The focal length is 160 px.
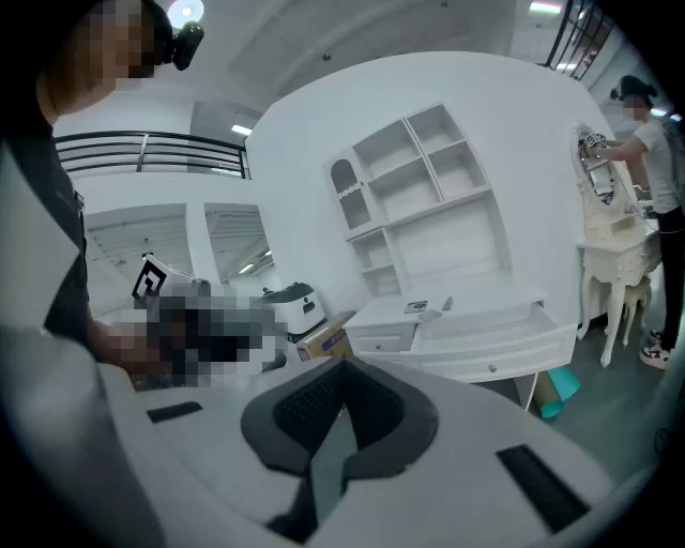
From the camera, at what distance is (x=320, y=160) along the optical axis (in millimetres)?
1422

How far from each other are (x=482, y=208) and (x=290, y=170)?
1912 millimetres

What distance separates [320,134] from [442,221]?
57.46 inches

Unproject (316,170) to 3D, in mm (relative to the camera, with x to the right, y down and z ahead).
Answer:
(-279, -1072, 1476)

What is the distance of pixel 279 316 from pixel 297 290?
0.289 m

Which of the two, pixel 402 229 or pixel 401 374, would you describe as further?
pixel 402 229

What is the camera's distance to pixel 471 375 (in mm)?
398

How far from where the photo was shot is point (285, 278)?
2079mm

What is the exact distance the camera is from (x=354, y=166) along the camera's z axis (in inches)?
39.95

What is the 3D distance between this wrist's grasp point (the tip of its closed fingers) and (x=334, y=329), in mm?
1203

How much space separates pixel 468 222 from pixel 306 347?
1.399 meters

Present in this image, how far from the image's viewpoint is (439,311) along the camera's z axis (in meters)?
0.676

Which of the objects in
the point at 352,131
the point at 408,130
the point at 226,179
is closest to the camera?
the point at 408,130

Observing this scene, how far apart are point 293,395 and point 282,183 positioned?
2.199 metres

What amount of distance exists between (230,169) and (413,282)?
307.5 centimetres

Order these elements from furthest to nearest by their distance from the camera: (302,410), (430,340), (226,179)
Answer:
(226,179)
(430,340)
(302,410)

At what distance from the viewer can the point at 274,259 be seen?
6.982ft

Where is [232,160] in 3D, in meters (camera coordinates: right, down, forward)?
(-1.839, -1.920, 2.039)

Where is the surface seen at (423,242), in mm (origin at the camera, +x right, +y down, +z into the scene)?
(602, -249, 1138)

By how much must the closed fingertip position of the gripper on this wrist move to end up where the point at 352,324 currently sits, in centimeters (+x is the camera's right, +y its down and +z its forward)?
(5.9, 22.9, 79.4)

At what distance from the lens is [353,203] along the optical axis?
43.17 inches

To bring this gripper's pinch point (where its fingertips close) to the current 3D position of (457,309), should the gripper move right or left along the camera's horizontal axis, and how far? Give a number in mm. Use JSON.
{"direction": "right", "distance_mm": 513}

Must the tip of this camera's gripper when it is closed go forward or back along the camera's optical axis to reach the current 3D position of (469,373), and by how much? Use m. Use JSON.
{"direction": "forward", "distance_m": 0.296}

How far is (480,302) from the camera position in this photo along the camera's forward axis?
1.963 feet

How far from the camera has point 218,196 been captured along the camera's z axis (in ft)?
5.419

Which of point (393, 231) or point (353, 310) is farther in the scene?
point (353, 310)

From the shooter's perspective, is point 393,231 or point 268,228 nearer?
point 393,231
